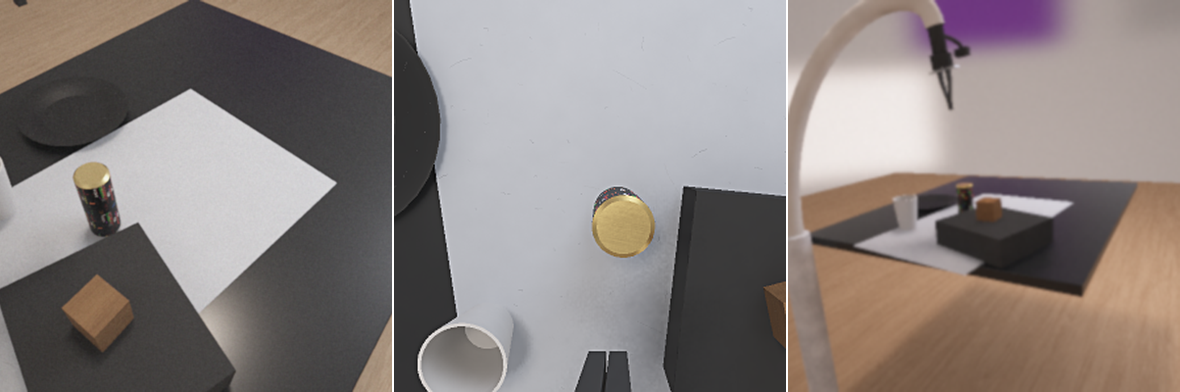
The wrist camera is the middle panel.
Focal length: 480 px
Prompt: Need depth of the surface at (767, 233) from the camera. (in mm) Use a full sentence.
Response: The estimated depth of the surface at (767, 233) from the camera is 456 mm.

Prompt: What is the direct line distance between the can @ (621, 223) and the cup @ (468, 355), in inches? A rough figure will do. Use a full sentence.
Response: The can @ (621, 223) and the cup @ (468, 355) sit about 10 in from each other.

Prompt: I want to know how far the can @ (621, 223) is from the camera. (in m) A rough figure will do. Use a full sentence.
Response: The range from the camera to the can @ (621, 223) is 0.39 m.

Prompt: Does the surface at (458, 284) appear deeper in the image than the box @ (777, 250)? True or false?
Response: True

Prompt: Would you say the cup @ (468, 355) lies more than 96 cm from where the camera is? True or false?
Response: False

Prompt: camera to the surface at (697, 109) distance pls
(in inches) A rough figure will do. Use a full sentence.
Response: The z-distance from the camera to the surface at (697, 109) is 20 in.

